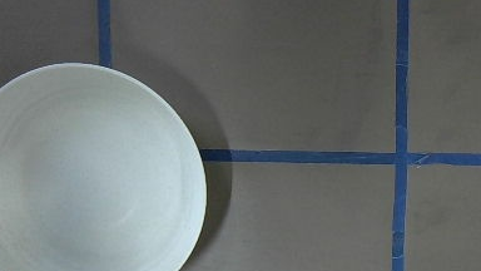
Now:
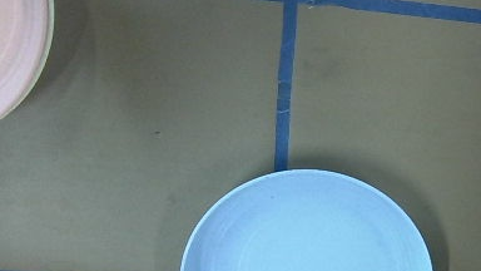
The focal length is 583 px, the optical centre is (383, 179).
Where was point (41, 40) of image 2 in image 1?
[197, 215]
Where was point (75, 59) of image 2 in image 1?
[220, 227]
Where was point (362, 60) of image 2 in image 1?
[465, 208]
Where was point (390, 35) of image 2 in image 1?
out of view
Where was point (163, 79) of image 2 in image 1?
[293, 238]
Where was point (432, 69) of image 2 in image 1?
out of view
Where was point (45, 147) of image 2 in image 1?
out of view
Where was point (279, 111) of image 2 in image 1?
[395, 257]
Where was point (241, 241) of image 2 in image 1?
out of view
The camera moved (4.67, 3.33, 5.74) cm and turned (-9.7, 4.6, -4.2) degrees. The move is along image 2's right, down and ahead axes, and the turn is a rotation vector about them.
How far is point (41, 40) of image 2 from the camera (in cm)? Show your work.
Same point in image 1: (197, 215)
Lens distortion: small
Corrected for the turn = (197, 215) rotated by (9.7, -4.6, 4.2) degrees = (144, 100)
Disparity in x = 144 - 41 = 103 px
Pixels from centre = 144 - 383 = -239 px
Depth = (focal length * move right - pixels from centre * move ahead) / disparity = (583 * 4.67 - (-239) * 5.74) / 103 = (2722.61 - (-1371.86)) / 103 = 4094.47 / 103 = 39.8 cm
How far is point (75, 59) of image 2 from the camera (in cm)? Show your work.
Same point in image 1: (220, 227)
Lens distortion: small
Corrected for the turn = (220, 227) rotated by (9.7, -4.6, 4.2) degrees = (168, 114)
Disparity in x = 168 - 75 = 93 px
Pixels from centre = 168 - 383 = -215 px
Depth = (focal length * move right - pixels from centre * move ahead) / disparity = (583 * 4.67 - (-215) * 5.74) / 93 = (2722.61 - (-1234.1)) / 93 = 3956.71 / 93 = 42.5 cm
